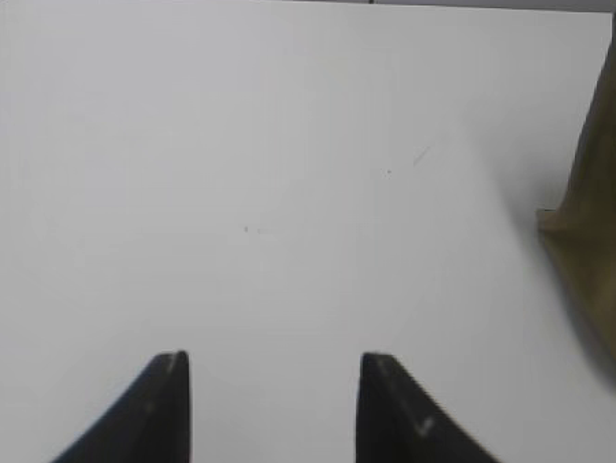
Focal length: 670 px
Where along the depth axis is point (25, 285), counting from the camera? 41.7 centimetres
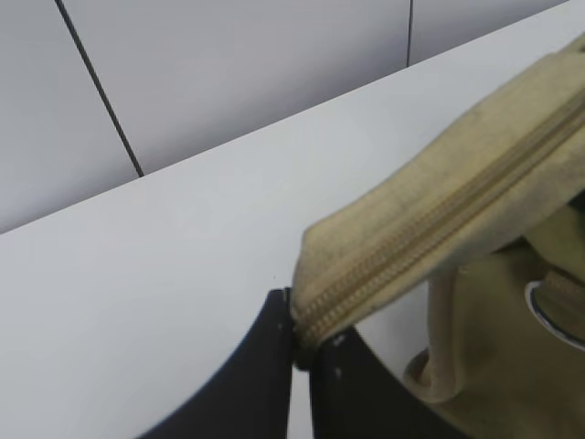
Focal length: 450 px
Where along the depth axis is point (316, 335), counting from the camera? 9.4 centimetres
